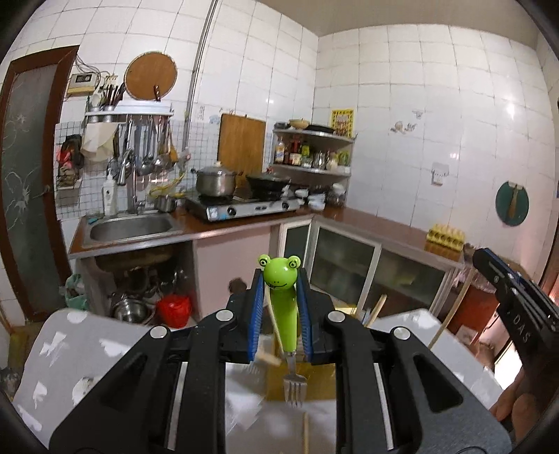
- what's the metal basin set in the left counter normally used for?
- washing dishes
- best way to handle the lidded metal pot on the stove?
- Keep level, assume it's hot
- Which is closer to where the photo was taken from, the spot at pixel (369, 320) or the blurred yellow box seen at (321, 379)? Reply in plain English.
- The blurred yellow box seen at (321, 379) is the nearer one.
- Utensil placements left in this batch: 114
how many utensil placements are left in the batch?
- There are 114 utensil placements left.
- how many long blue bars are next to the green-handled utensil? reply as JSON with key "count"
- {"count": 2}
